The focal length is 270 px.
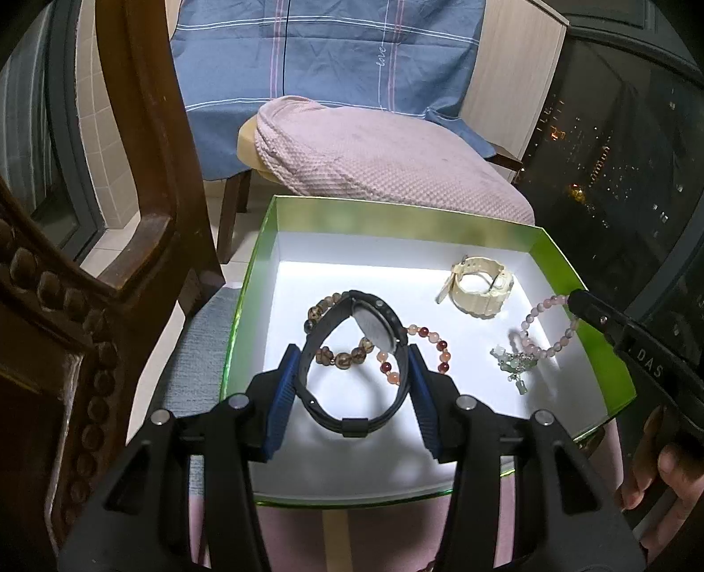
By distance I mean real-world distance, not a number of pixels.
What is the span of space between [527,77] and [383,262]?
1.008 metres

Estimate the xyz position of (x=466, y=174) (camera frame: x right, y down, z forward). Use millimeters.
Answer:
(137, -132, 285)

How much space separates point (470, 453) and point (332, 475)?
0.119 m

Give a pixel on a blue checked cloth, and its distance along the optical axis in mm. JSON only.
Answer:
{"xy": [316, 52], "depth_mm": 560}

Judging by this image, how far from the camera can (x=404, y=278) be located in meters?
0.257

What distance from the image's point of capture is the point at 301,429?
6.04 inches

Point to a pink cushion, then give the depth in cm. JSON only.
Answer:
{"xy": [378, 158], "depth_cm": 26.1}

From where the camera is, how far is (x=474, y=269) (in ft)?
0.867

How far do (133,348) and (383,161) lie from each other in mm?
265

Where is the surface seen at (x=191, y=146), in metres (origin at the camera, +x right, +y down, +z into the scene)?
(-0.100, -0.087, 0.132)

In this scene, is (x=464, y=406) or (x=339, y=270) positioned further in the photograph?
(x=339, y=270)

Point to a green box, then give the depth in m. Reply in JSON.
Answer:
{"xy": [245, 318], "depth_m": 0.135}

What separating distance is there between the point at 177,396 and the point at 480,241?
0.281 m

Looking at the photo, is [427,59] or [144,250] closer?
[144,250]

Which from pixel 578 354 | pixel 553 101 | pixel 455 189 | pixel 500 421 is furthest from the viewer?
pixel 553 101

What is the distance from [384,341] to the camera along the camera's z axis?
12.7 centimetres

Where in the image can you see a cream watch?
[480, 287]

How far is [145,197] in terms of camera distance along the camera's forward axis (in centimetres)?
12.0

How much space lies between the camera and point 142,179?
11.3 cm

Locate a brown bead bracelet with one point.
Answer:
(340,358)

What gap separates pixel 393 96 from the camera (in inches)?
26.50

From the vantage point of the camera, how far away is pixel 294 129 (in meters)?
0.281
